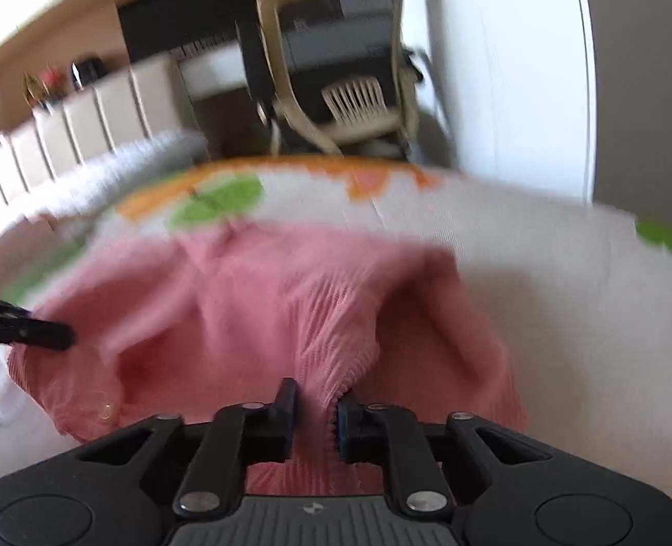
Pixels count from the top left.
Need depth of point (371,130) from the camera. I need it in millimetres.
around 1123 mm
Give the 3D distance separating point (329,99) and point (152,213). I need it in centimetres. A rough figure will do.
around 74 cm
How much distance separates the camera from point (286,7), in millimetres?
around 842 mm
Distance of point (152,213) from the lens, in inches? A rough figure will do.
around 21 in
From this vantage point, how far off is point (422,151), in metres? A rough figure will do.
around 1.59 m
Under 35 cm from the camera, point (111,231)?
no
